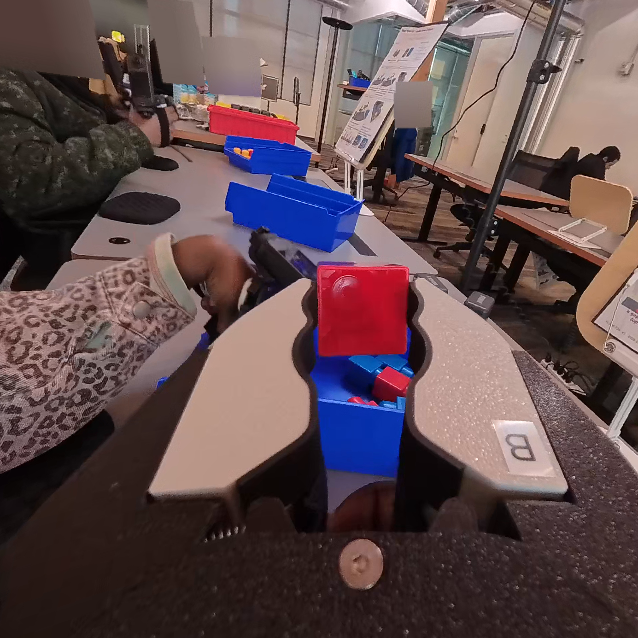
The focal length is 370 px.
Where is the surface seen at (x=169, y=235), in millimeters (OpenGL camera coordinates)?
(-138, 80, -373)

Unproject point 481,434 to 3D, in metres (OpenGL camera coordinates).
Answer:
(0.032, -0.023, -0.070)

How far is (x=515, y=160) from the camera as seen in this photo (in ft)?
9.742

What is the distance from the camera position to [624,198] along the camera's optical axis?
4.821 ft

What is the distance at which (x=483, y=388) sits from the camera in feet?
0.260

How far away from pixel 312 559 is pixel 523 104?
0.870 metres

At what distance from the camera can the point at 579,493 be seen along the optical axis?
0.058 metres

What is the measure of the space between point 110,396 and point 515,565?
0.379 m

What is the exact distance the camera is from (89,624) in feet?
0.163

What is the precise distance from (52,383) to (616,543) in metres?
0.365

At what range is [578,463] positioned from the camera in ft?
0.206

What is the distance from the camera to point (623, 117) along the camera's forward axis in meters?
3.915

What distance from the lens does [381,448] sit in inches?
14.17

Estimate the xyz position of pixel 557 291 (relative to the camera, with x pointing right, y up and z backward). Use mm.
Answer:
(2037, 235, -2897)

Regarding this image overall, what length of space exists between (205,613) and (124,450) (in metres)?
0.036

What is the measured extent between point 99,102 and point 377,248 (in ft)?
2.774

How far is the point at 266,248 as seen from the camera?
0.368 meters

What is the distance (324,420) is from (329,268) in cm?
24.6
